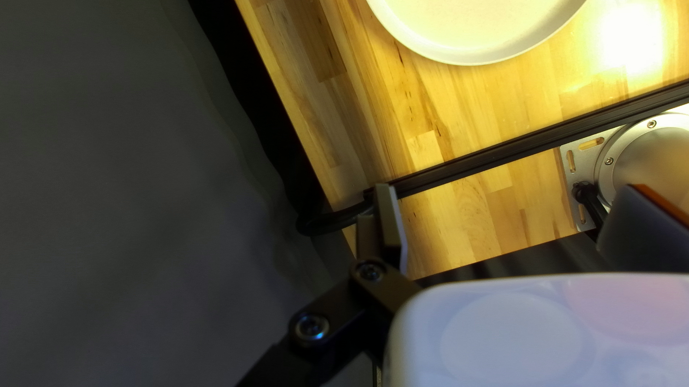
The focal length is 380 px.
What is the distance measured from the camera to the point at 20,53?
31.1 cm

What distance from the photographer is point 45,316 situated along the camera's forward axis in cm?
27.3

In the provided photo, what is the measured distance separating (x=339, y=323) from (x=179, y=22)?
20.58 inches

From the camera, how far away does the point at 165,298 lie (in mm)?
363

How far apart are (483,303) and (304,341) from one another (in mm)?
42

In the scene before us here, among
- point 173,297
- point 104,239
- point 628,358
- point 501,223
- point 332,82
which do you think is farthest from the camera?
point 501,223

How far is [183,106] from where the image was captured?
462 mm

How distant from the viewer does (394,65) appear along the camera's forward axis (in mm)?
425

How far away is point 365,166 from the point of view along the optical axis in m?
0.476

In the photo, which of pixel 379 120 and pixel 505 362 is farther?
pixel 379 120

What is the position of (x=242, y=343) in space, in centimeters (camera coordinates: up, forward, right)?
(-16.2, 43.0, -11.5)

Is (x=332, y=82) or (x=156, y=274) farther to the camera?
(x=332, y=82)

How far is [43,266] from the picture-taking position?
0.281 metres

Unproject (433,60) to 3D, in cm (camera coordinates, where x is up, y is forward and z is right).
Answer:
(15.4, 42.0, 9.8)

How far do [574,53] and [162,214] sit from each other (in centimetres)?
46.7

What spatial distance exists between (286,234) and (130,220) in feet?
0.809

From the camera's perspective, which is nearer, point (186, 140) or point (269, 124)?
point (186, 140)

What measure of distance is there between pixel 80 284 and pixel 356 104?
320mm

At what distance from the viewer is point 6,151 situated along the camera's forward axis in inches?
11.05

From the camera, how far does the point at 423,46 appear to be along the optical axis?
410 millimetres

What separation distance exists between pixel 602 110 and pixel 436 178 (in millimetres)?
198

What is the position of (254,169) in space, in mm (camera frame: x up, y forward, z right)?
(44, 550, -130)

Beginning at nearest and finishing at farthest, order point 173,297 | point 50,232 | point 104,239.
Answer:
point 50,232, point 104,239, point 173,297
